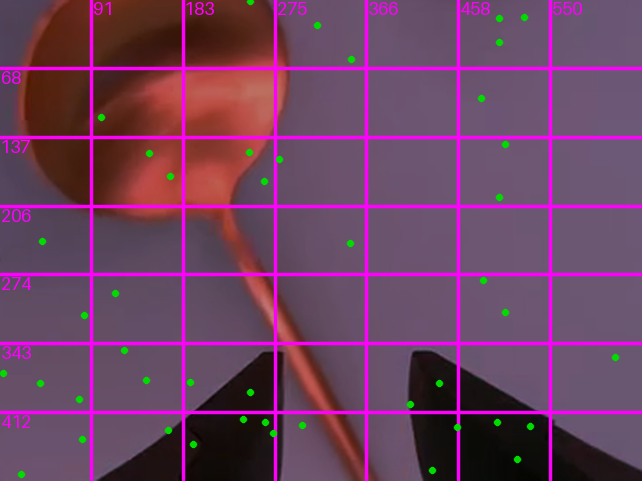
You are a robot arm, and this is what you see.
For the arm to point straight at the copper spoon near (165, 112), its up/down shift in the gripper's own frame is 47 mm up.
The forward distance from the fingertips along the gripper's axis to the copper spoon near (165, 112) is 16 mm.
